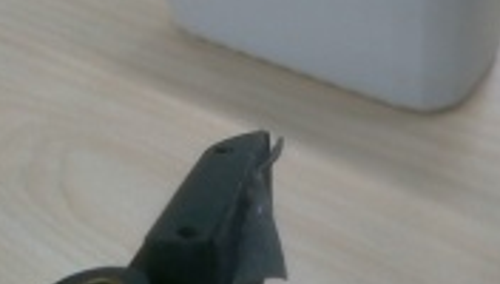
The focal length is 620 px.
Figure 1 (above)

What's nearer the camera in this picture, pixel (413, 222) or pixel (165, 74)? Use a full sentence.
Between pixel (413, 222) and pixel (165, 74), the one that comes first in depth is pixel (413, 222).
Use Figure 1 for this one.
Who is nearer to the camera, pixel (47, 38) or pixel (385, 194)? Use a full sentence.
Of pixel (47, 38) and pixel (385, 194), nearest the camera position is pixel (385, 194).
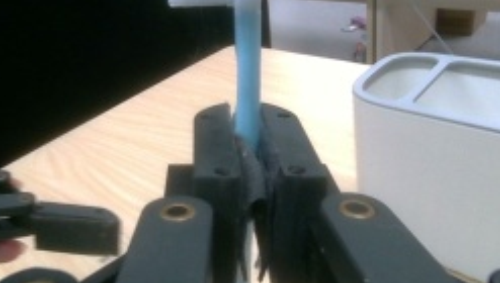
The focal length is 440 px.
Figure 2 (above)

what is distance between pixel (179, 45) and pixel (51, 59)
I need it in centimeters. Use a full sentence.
From pixel (179, 45) to pixel (51, 59) it is 41.9 cm.
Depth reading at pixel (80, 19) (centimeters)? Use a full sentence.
The picture puts pixel (80, 19) at a depth of 100.6 cm.
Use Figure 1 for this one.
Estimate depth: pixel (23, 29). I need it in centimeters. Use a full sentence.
The camera depth at pixel (23, 29) is 30.8 cm.
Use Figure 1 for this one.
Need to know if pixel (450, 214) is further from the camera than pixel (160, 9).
no
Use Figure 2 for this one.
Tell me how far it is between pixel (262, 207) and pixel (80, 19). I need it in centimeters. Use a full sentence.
From pixel (262, 207) to pixel (80, 19) it is 105.4 cm.
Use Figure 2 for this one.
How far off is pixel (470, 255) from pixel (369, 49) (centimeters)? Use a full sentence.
The 3D distance between pixel (369, 49) and pixel (470, 255) comes to 164.4 cm.
